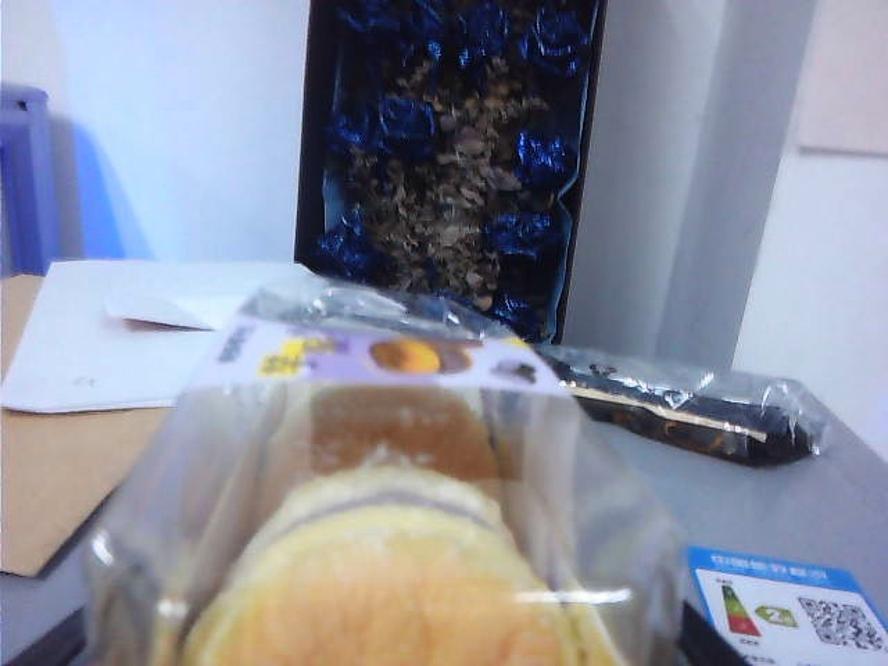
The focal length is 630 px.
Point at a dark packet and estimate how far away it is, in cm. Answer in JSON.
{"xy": [680, 410], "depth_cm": 23.7}
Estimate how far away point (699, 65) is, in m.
0.55
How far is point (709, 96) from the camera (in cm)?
55.0
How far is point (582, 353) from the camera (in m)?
0.31
